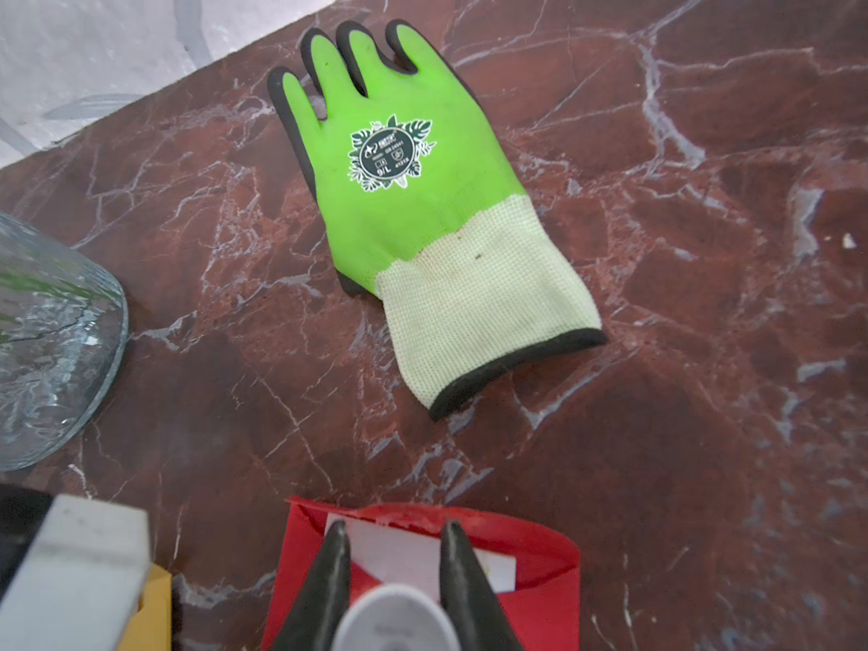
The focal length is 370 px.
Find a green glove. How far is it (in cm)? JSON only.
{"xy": [439, 238], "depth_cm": 17.1}
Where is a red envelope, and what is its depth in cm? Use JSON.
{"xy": [540, 606], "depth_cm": 12.3}
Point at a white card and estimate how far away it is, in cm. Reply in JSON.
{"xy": [399, 554], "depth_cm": 13.7}
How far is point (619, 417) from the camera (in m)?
0.135
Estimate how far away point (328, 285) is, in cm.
19.1
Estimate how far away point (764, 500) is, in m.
0.117
